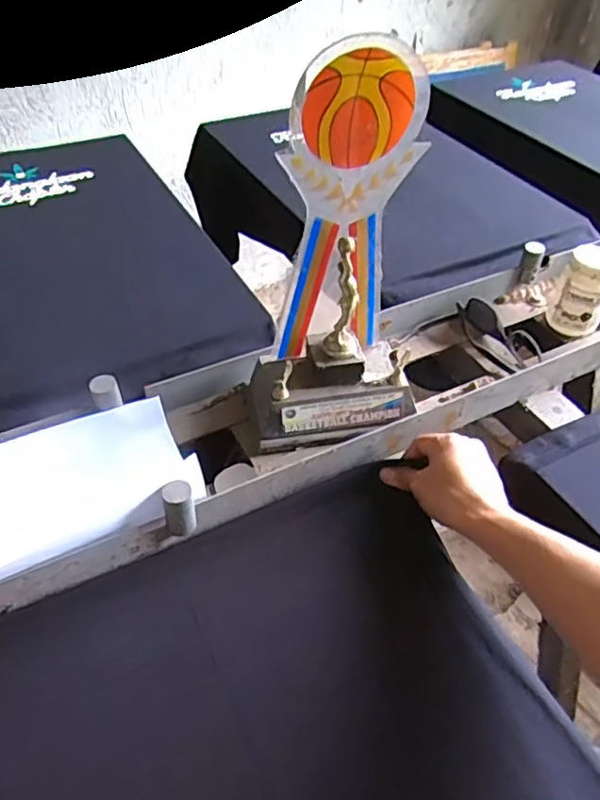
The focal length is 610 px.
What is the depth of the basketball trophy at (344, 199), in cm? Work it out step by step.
Edges: (354, 33), (328, 443)
Real size ≈ 35.9 cm
Size in pixels = √((354 − 328)² + (443 − 33)²) = 411 px
Distance = focal length × real size ÷ size in pixels = 610 × 35.9 ÷ 411 = 53.3 cm
